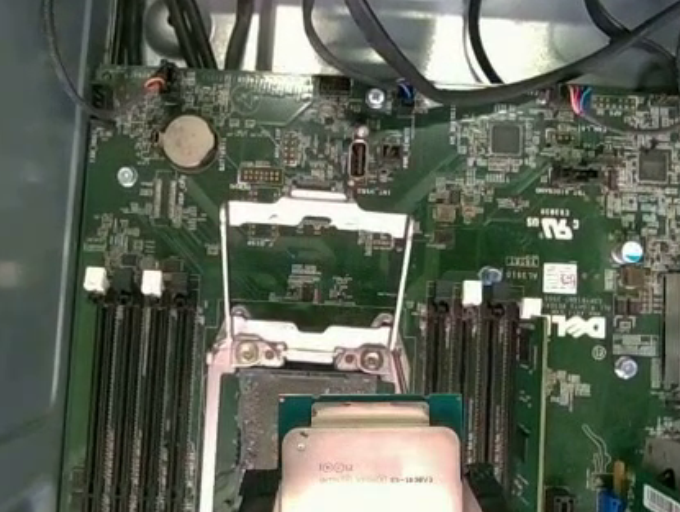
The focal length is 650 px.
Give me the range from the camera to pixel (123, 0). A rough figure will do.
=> Looks like 267 mm.
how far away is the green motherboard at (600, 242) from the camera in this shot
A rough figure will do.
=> It's 252 mm away.
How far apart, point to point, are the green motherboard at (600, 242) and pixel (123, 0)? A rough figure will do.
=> roughly 217 mm
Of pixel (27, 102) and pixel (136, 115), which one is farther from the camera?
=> Pixel (136, 115) is the farther one.
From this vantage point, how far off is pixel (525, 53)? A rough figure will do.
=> It's 268 mm away.
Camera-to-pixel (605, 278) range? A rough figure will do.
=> I'd estimate 251 mm.
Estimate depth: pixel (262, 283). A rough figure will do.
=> That's 249 mm.
